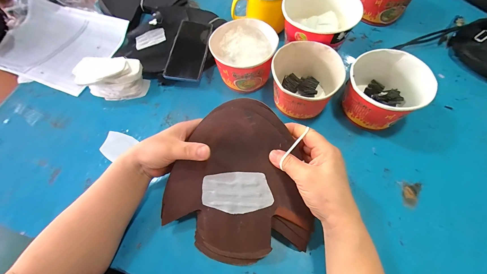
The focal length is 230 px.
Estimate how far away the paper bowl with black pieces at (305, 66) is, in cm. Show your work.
Opposite edges: (308, 40), (308, 118)
Actual size parallel to the image plane ~ 13.8 cm
Size in the image = 118 - 40 = 78 px
Distance = focal length * actual size / size in the image = 230 * 13.8 / 78 = 40.7 cm
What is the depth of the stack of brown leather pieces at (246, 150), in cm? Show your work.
Opposite edges: (238, 98), (238, 265)
Actual size parallel to the image plane ~ 23.0 cm
Size in the image = 265 - 98 = 167 px
Distance = focal length * actual size / size in the image = 230 * 23.0 / 167 = 31.7 cm
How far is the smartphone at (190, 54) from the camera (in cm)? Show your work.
Opposite edges: (196, 22), (180, 80)
Actual size parallel to the image plane ~ 12.8 cm
Size in the image = sqrt((196 - 180)**2 + (80 - 22)**2) = 60 px
Distance = focal length * actual size / size in the image = 230 * 12.8 / 60 = 49.1 cm
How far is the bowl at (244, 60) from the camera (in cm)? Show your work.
Opposite edges: (242, 17), (242, 92)
Actual size parallel to the image plane ~ 14.5 cm
Size in the image = 92 - 17 = 75 px
Distance = focal length * actual size / size in the image = 230 * 14.5 / 75 = 44.5 cm
